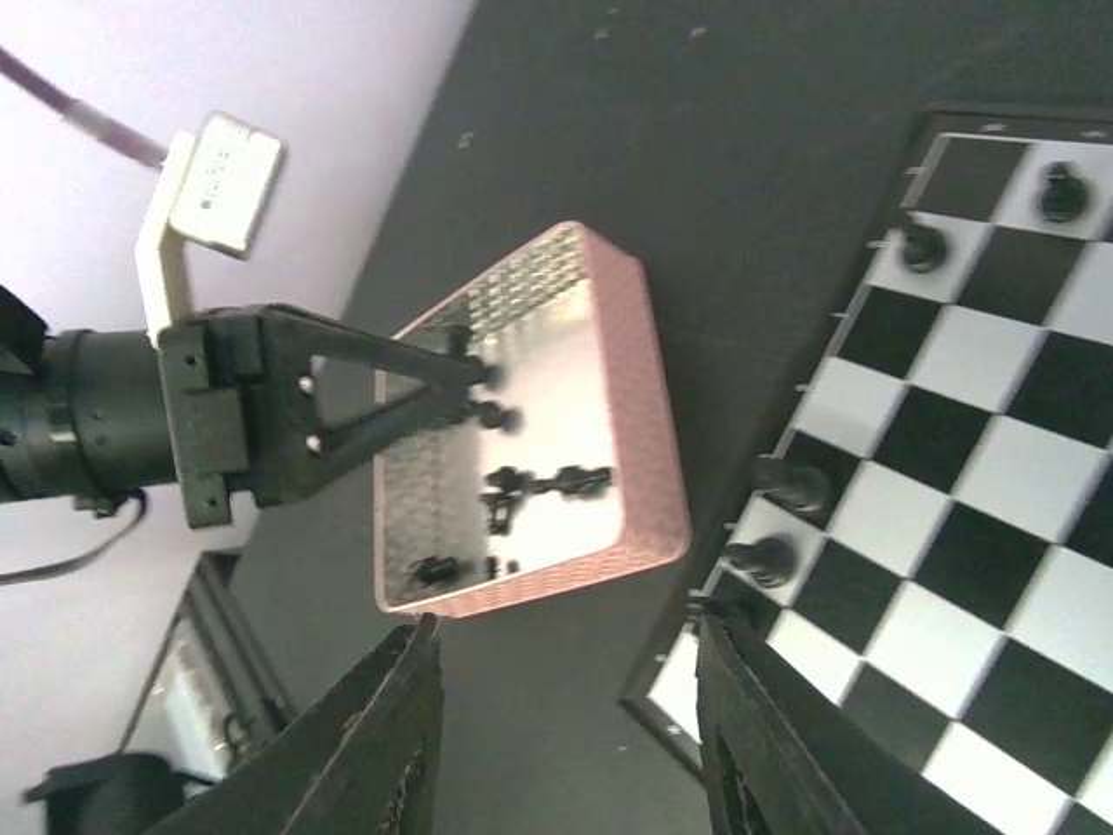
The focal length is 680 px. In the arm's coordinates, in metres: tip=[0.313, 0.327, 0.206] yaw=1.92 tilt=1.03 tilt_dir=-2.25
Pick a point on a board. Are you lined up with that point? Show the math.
Board: pixel (945, 607)
Where the gripper would land if lowered vertically: (927, 672)
Gap right in the picture ~ 0.009 m
Gap up in the picture ~ 0.020 m
Picture right, in the arm's axes = (cos(yaw), sin(yaw)) = (cos(1.92), sin(1.92)) = (-0.342, 0.940)
Picture up, in the arm's axes = (-sin(yaw), cos(yaw)) = (-0.940, -0.342)
Move = gap right * picture right + gap up * picture up = 0.009 * (-0.342, 0.940) + 0.020 * (-0.940, -0.342) = (-0.022, 0.002) m
Goal = tip + move = (0.313, 0.327) + (-0.022, 0.002) = (0.291, 0.329) m
Distance to move = sqrt((-0.022)**2 + 0.002**2) = 0.022 m
Lined up (within 0.02 m)? 0.022 >= 0.02, so no
